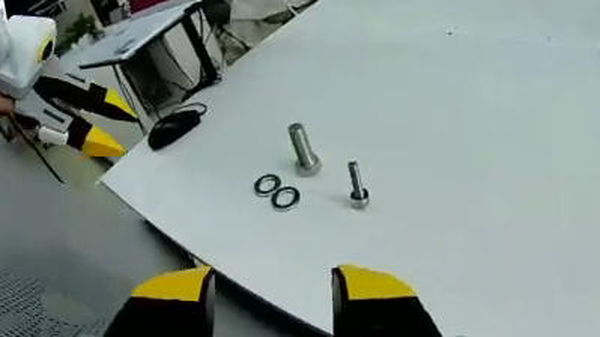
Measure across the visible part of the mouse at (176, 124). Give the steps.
Actual span: about 12.2 cm
Endpoints: (149, 141), (203, 109)
Apparent span = sqrt((203 - 149)^2 + (141 - 109)^2) = 63 px
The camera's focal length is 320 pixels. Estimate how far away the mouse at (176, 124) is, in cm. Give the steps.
Depth = focal length * actual span / apparent span = 320 * 12.2 / 63 = 62.0 cm
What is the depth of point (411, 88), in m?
0.45
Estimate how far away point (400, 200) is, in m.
0.31
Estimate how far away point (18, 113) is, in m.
0.26
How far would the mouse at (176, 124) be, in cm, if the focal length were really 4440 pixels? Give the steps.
Depth = focal length * actual span / apparent span = 4440 * 12.2 / 63 = 859.8 cm
